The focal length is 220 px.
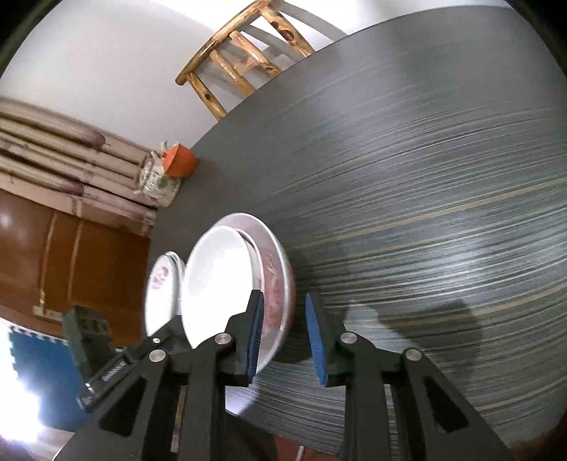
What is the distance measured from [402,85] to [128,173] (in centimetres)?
107.1

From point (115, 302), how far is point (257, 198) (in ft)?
3.376

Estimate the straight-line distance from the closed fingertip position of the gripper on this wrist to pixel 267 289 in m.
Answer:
0.017

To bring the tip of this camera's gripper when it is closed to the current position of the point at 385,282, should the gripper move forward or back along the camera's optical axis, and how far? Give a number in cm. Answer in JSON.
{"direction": "forward", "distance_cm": 2.5}

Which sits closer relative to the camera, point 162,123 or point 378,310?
point 378,310

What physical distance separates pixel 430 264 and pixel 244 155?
31.5 centimetres

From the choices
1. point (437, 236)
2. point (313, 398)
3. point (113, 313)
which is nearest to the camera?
point (437, 236)

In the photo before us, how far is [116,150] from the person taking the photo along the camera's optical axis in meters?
0.730

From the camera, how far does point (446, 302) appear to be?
0.385ft

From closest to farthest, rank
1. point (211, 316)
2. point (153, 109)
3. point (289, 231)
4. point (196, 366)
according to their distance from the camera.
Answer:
1. point (196, 366)
2. point (211, 316)
3. point (289, 231)
4. point (153, 109)

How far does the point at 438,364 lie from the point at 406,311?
0.166ft

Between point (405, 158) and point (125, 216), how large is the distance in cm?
103.8

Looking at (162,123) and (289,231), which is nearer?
(289,231)

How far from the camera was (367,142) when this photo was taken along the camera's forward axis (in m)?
0.194

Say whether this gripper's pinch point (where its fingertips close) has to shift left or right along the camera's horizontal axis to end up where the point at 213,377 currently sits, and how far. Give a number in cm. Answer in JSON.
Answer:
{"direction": "left", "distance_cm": 2.3}

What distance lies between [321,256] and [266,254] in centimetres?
6.4

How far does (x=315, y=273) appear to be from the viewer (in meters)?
0.199

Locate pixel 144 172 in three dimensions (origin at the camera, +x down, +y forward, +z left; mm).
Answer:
(-181, 476, 367)

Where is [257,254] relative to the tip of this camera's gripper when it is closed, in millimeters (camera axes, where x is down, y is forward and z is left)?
(-27, 26, 19)

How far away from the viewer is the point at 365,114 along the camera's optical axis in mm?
203

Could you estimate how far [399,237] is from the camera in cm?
15.4

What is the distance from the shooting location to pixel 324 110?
9.71 inches

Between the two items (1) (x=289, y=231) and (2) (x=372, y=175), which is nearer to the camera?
(2) (x=372, y=175)

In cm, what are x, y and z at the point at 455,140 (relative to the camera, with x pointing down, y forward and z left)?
(-8.9, 13.1, -15.4)

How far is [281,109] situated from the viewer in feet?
1.026

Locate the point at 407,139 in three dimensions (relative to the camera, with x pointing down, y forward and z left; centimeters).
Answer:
(-9.5, 16.5, -11.9)

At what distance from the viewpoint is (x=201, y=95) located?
0.513 meters
